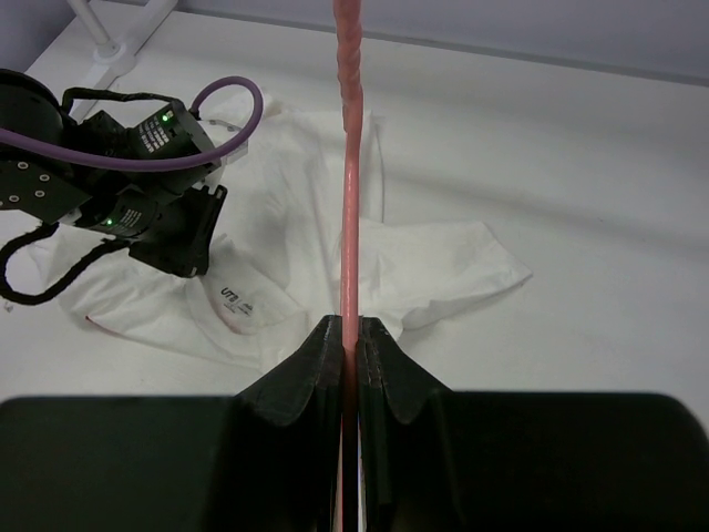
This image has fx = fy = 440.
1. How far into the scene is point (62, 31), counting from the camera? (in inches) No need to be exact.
Estimated at 30 in.
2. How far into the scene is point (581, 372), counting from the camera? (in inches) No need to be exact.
Estimated at 16 in.
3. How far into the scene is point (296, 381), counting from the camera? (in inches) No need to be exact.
Estimated at 3 in.
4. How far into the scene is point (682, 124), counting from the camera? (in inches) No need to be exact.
Estimated at 21 in.
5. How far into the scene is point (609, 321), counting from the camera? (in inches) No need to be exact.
Estimated at 17 in.
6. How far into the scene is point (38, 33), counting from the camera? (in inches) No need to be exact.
Estimated at 30 in.
